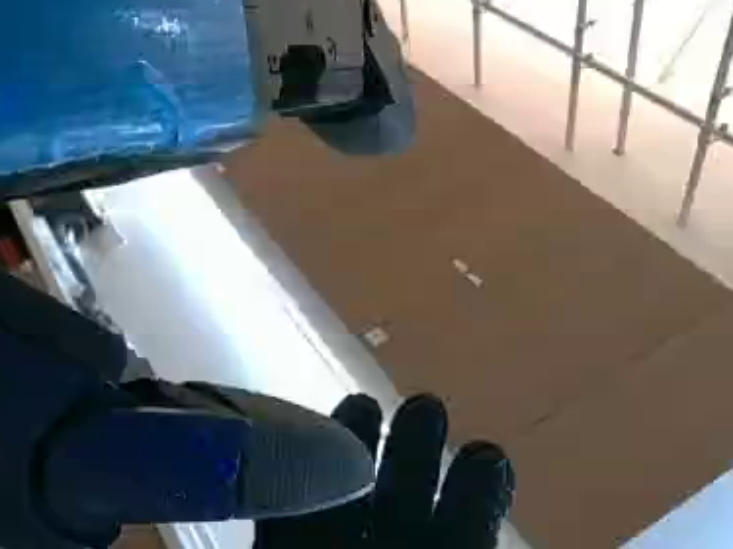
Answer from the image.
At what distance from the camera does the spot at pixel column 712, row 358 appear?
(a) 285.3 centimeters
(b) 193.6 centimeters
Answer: b
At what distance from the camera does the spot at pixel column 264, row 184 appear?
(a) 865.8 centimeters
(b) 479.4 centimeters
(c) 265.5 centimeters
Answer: c
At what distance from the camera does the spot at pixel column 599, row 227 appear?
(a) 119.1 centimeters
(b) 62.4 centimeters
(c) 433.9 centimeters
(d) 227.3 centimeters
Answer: d
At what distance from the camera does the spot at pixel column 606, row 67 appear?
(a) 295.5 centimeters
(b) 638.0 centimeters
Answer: a
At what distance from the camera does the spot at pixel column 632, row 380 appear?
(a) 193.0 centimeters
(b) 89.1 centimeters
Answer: a
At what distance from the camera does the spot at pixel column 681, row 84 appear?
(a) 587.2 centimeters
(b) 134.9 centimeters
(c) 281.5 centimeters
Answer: c
